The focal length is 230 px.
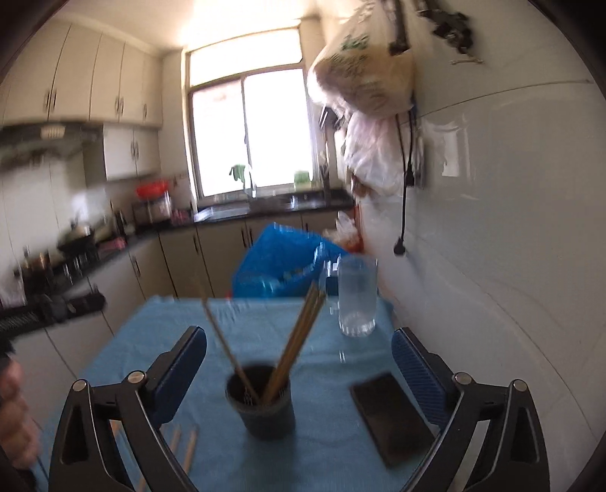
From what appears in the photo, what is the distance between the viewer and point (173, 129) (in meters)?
1.699

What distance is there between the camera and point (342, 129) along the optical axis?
1340mm

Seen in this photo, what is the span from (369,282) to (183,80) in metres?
2.450

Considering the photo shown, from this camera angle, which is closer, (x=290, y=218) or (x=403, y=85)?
(x=403, y=85)

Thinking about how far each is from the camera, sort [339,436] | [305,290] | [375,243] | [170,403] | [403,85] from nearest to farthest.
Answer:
[170,403]
[339,436]
[403,85]
[305,290]
[375,243]

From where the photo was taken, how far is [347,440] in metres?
0.247

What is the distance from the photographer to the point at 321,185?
187.1 centimetres

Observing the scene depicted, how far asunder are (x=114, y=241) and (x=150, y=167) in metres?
0.839

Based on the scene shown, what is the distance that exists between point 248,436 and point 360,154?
2.257 feet

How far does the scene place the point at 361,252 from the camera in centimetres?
127.6

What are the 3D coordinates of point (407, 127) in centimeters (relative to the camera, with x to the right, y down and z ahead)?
(27.1, -33.4, 46.1)

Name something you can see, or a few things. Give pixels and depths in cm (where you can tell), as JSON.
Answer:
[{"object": "dark utensil cup", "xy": [261, 401], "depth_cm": 26.8}, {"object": "black phone", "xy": [390, 416], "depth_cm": 26.4}, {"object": "glass mug", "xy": [356, 298]}, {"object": "blue cloth", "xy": [322, 340], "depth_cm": 45.4}]

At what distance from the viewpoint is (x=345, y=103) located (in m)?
0.439

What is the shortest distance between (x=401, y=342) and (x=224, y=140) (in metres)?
2.240

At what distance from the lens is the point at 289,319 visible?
53.0 centimetres

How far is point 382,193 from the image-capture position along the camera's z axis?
1.912 feet

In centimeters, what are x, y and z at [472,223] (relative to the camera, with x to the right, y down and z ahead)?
(28.8, -6.3, 30.1)

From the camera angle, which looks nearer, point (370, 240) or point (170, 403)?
point (170, 403)
